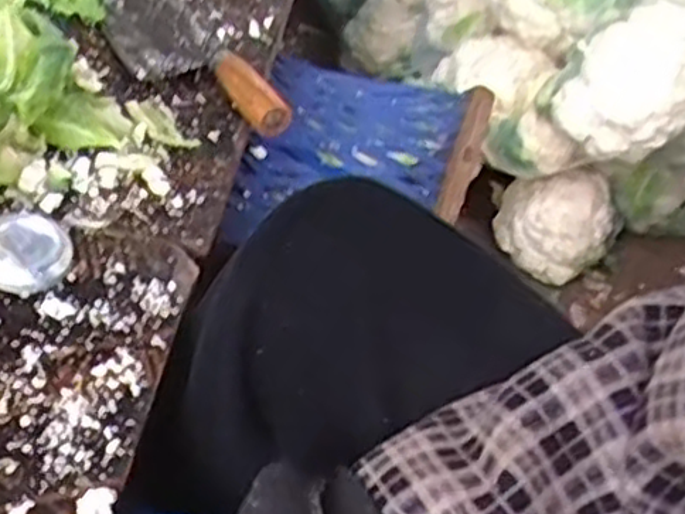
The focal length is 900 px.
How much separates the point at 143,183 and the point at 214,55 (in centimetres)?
18.2

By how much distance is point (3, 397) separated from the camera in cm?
55.1

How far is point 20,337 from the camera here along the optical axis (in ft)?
1.92

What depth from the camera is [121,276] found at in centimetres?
62.8

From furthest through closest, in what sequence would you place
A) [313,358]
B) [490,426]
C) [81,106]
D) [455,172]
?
[455,172] > [81,106] > [313,358] > [490,426]

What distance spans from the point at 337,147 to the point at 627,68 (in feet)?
0.99

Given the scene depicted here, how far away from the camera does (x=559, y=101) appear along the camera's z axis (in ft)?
3.16

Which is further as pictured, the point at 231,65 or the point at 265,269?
the point at 231,65

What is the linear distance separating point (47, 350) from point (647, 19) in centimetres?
68.5

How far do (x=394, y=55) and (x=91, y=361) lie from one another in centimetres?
91.4

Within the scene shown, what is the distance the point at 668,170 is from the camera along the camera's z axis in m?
1.09

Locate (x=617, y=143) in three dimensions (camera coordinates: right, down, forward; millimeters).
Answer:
(282, -116, 942)

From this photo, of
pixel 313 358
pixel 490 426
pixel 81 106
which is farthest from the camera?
pixel 81 106

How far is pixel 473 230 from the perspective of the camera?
1.23 m

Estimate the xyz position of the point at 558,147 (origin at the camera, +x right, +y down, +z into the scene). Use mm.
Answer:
(237, -120, 1008)

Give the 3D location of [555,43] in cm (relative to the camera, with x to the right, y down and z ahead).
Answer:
(24.1, -24.2, 103.7)

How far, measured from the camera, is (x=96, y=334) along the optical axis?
59.2 cm

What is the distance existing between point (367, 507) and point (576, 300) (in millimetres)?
865

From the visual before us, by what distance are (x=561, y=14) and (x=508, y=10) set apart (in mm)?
67

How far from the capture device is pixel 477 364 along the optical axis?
1.483 ft

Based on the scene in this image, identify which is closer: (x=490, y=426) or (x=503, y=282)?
(x=490, y=426)

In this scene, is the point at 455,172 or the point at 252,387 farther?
the point at 455,172

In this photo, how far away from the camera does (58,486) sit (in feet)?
1.69
